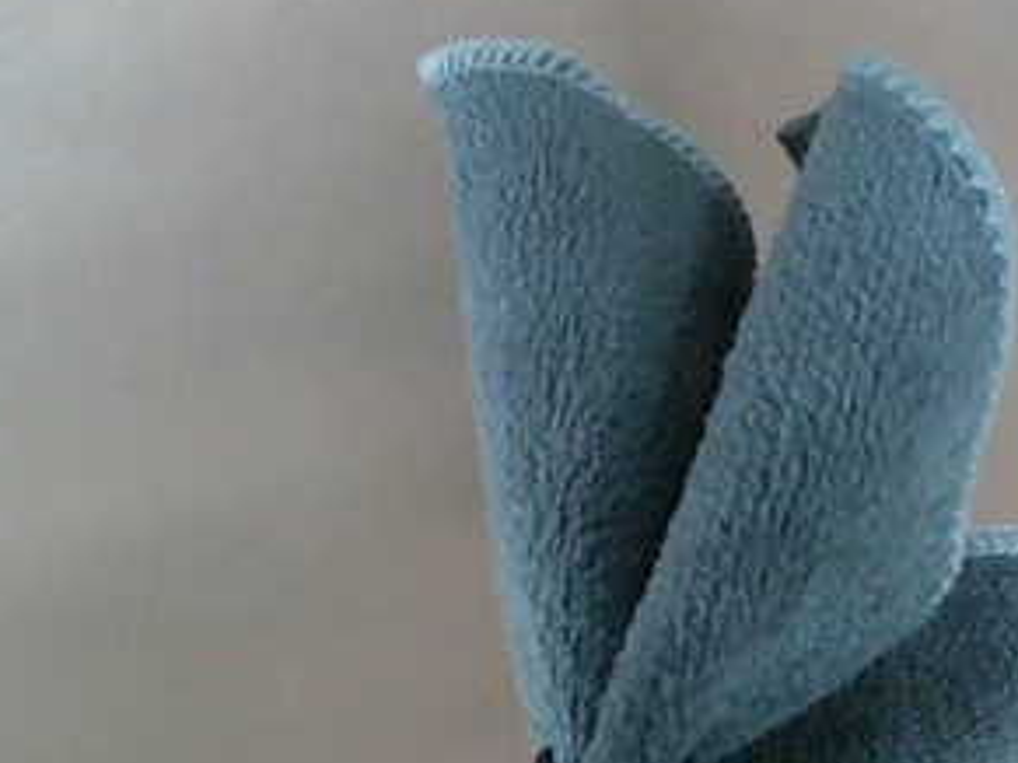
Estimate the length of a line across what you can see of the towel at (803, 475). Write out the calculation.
True span ~ 6.3 cm
Edge pixels: (489, 522), (977, 450)
Apparent span = sqrt((977 - 489)**2 + (522 - 450)**2) = 493 px
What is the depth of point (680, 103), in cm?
39.5
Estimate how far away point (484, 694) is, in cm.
48.1
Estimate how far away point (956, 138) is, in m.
0.169
